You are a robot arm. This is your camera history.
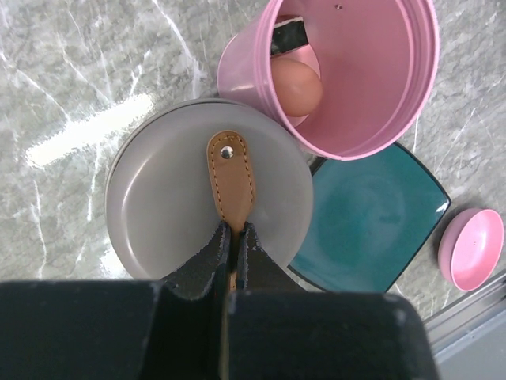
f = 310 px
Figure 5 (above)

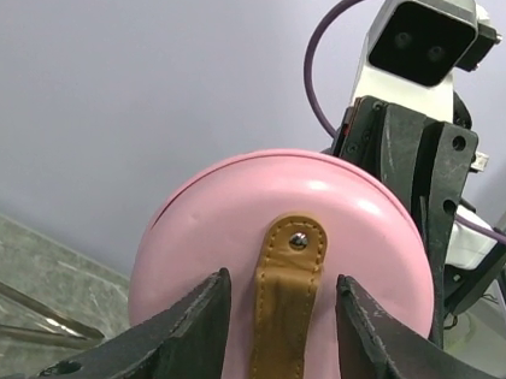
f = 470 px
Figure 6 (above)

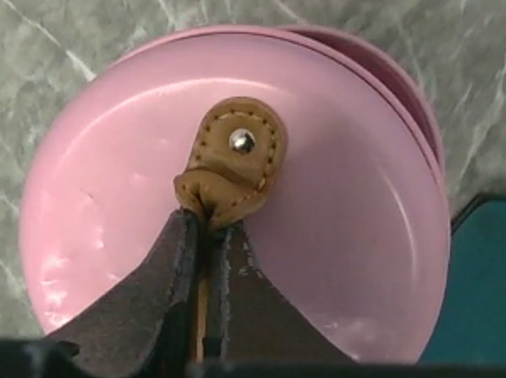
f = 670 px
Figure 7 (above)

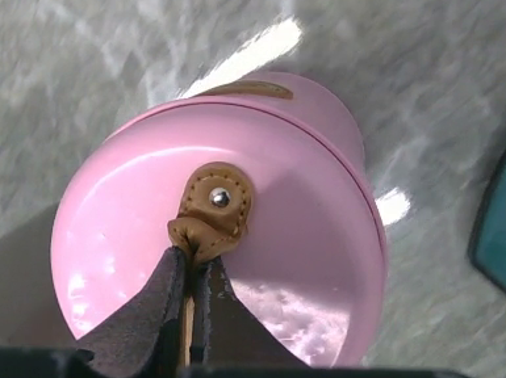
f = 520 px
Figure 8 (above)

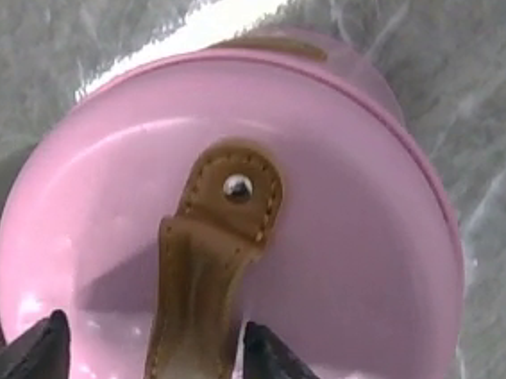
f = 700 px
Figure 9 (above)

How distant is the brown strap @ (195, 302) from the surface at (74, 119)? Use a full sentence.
The distance from the surface at (74, 119) to the brown strap @ (195, 302) is 4.7 centimetres.

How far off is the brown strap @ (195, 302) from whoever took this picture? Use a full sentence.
The brown strap @ (195, 302) is at a depth of 13.8 centimetres.

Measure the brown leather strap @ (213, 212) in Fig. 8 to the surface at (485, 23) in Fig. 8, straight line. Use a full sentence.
The straight-line distance between the brown leather strap @ (213, 212) in Fig. 8 and the surface at (485, 23) in Fig. 8 is 20.1 centimetres.

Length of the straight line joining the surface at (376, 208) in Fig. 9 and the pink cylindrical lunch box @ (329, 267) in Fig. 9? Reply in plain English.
Straight-line distance, the surface at (376, 208) in Fig. 9 to the pink cylindrical lunch box @ (329, 267) in Fig. 9: 1.5 centimetres.

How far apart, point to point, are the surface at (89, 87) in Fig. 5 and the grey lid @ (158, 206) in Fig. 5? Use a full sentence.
Measured point to point, the surface at (89, 87) in Fig. 5 and the grey lid @ (158, 206) in Fig. 5 are 18.9 centimetres apart.

